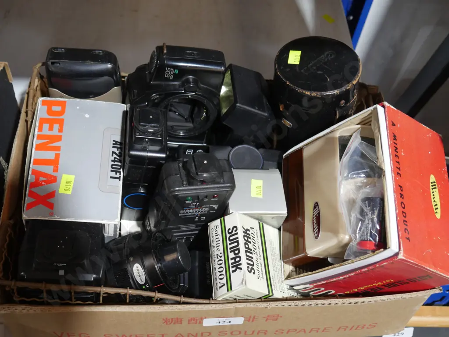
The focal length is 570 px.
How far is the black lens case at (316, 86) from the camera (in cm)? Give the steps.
Endpoints: (300, 37), (300, 142)
True span ~ 12.6 cm
Span in the image = 142 - 37 = 105 px
Depth = focal length * true span / span in the image = 570 * 12.6 / 105 = 68.4 cm
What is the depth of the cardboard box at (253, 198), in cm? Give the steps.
Endpoints: (227, 210), (287, 210)
True span ~ 6.7 cm
Span in the image = 287 - 227 = 60 px
Depth = focal length * true span / span in the image = 570 * 6.7 / 60 = 63.6 cm
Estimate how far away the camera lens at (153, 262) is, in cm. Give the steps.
Endpoints: (107, 262), (191, 262)
True span ~ 7.6 cm
Span in the image = 191 - 107 = 84 px
Depth = focal length * true span / span in the image = 570 * 7.6 / 84 = 51.6 cm
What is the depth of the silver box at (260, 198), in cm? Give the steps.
Endpoints: (227, 210), (287, 210)
True span ~ 6.7 cm
Span in the image = 287 - 227 = 60 px
Depth = focal length * true span / span in the image = 570 * 6.7 / 60 = 63.6 cm
